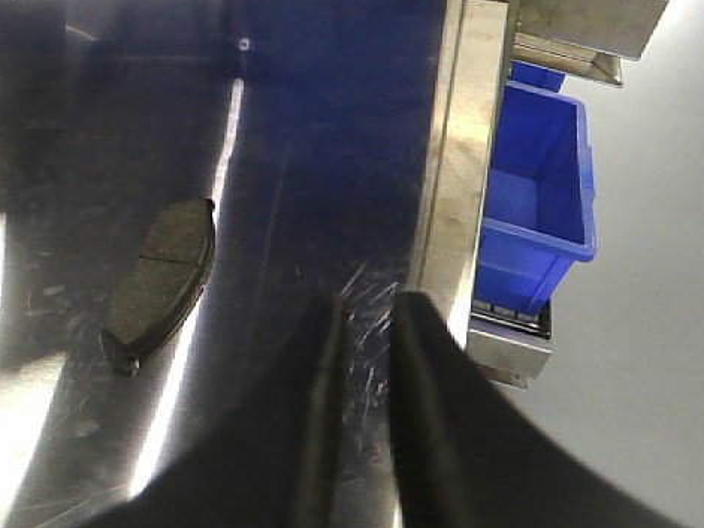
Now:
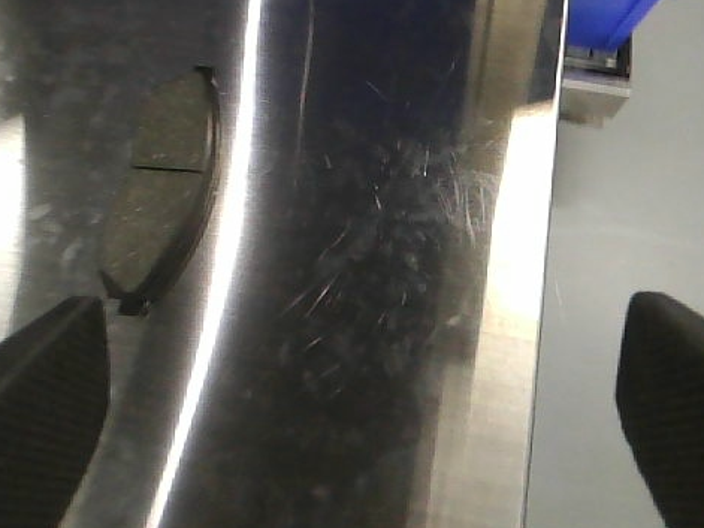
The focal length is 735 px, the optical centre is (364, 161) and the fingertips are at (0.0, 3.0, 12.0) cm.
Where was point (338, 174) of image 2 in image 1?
[305, 279]
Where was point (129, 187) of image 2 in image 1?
[136, 270]
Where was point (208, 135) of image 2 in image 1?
[205, 240]
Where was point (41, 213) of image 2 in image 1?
[55, 291]
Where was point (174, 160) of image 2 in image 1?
[175, 255]
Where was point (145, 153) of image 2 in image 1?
[153, 248]
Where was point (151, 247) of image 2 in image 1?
[149, 313]
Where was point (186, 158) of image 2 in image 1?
[186, 253]
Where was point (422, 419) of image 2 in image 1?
[362, 462]
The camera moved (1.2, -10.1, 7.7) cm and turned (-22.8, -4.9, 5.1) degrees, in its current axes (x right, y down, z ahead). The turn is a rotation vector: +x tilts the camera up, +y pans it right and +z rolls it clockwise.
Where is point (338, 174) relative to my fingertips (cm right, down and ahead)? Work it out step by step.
In image 1: (305, 279)
Lens distortion: small
Corrected for the turn = (305, 279) rotated by (22.8, 4.9, -5.1) degrees = (366, -16)
Parallax in y = -16 − 174 = -190 px
Pixels from centre = -16 − 161 = -177 px
Depth = (focal length × move down − pixels from centre × move ahead) ÷ parallax = (735 × (-10.1) − (-177) × 7.7) ÷ (-190) = (-7423.5 − (-1362.9)) ÷ (-190) = -6060.6 ÷ (-190) = 31.9 cm
Right of the camera = (x − centre x) × depth ÷ focal length = (338 − 364) × 31.9 ÷ 735 = -1.1 cm
Down from the camera = (y − centre y) × depth ÷ focal length = (174 − 161) × 31.9 ÷ 735 = 0.6 cm
From the fingertips = (right, down, depth) − fingertips = (-1.1, 0.6, 31.9) − (0.0, 3.0, 12.0) = (-1.1, -2.4, 19.9) cm
Between the fingers? no
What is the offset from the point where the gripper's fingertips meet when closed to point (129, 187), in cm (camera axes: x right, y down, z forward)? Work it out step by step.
In image 1: (136, 270)
Lens distortion: small
Corrected for the turn = (136, 270) rotated by (22.8, 4.9, -5.1) degrees = (198, -9)
Parallax in y = -9 − 187 = -196 px
Pixels from centre = -9 − 161 = -170 px
Depth = (focal length × move down − pixels from centre × move ahead) ÷ parallax = (735 × (-10.1) − (-170) × 7.7) ÷ (-196) = (-7423.5 − (-1309)) ÷ (-196) = -6114.5 ÷ (-196) = 31.2 cm
Right of the camera = (x − centre x) × depth ÷ focal length = (129 − 364) × 31.2 ÷ 735 = -10.0 cm
Down from the camera = (y − centre y) × depth ÷ focal length = (187 − 161) × 31.2 ÷ 735 = 1.1 cm
From the fingertips = (right, down, depth) − fingertips = (-10.0, 1.1, 31.2) − (0.0, 3.0, 12.0) = (-10.0, -1.9, 19.2) cm
Between the fingers? no
